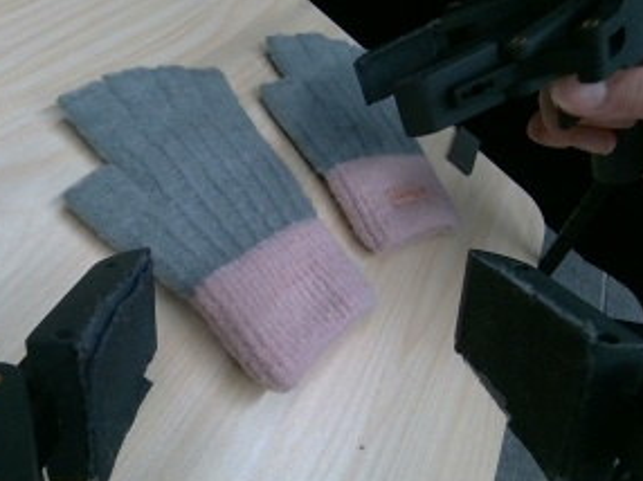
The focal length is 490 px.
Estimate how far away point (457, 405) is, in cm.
23.7
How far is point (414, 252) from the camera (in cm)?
27.6
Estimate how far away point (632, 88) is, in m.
0.192
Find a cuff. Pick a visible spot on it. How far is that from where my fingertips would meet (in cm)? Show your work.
Where the fingertips would meet: pixel (306, 284), depth ≈ 11.4 cm
Cuff: pixel (284, 297), depth ≈ 19.9 cm
Ahead = object depth − fingertip depth = 19.9 − 11.4 = 8.5 cm
Right of the fingertips ≈ -0.2 cm
Down from the fingertips ≈ 1.1 cm
Total distance = √(ahead² + right² + down²) = √(8.5² + (-0.2)² + 1.1²) = 8.6 cm
